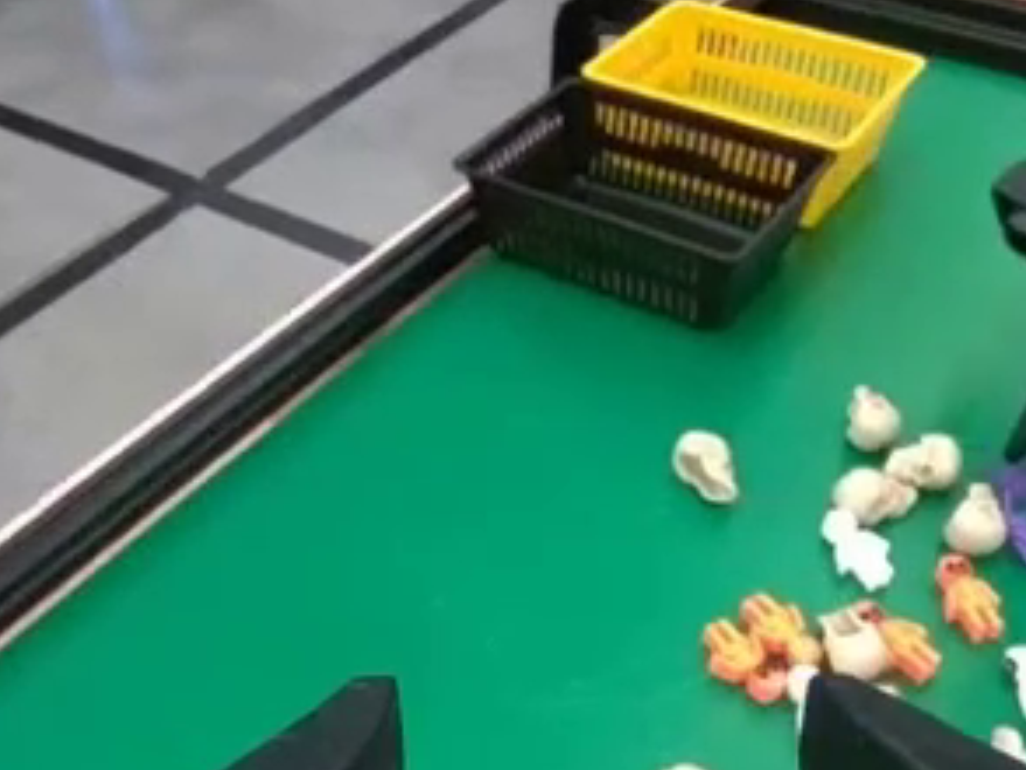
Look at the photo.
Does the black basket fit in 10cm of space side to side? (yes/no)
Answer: No
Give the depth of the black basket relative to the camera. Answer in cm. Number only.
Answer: 58.0
